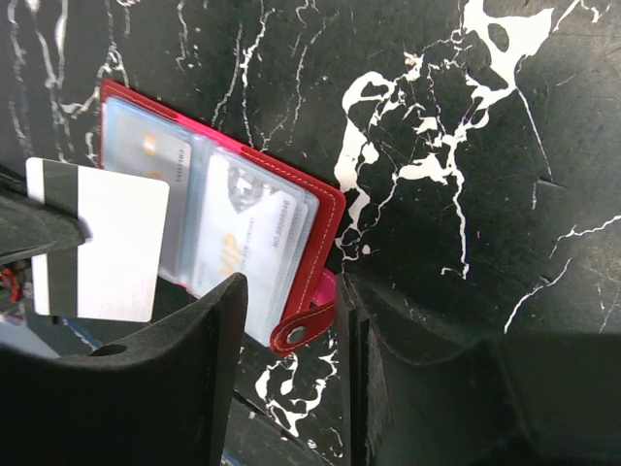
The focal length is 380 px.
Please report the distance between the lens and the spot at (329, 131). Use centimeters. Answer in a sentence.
From the lens, the spot at (329, 131) is about 16.3 cm away.
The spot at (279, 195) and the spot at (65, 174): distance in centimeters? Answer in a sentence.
A string stretched from the spot at (279, 195) to the spot at (65, 174) would measure 8.8 cm.
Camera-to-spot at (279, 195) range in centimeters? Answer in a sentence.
Along the camera's viewing axis, the spot at (279, 195) is 17.3 cm out.
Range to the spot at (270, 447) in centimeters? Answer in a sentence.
The depth of the spot at (270, 447) is 26.5 cm.
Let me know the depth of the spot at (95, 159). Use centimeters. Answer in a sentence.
Measured from the camera, the spot at (95, 159) is 24.6 cm away.
